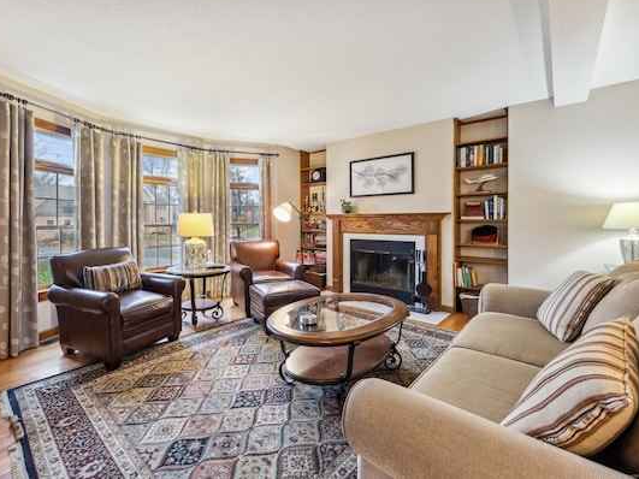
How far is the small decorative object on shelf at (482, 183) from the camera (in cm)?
382.0
